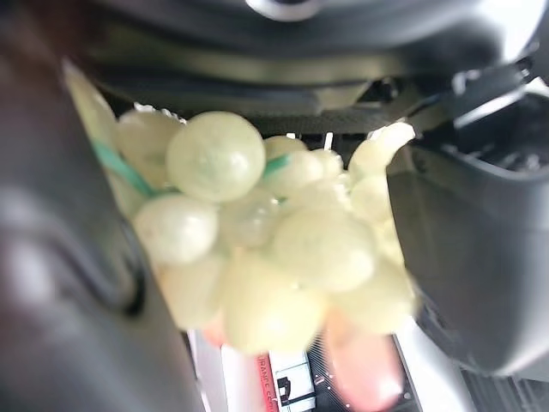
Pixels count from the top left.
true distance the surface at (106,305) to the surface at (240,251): 1.4 in
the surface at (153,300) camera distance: 2.7 in
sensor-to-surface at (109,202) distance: 2.6 in
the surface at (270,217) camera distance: 3.0 in
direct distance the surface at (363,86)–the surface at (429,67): 0.6 in
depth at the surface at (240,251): 3.1 in
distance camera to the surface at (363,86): 2.4 in
